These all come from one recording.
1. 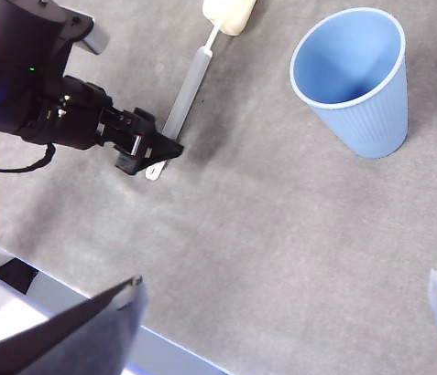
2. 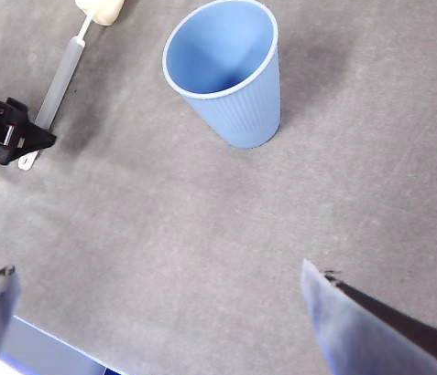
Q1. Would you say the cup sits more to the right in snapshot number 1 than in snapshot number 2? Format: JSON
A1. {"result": "yes"}

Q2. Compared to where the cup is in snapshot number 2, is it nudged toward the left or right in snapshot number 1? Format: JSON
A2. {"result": "right"}

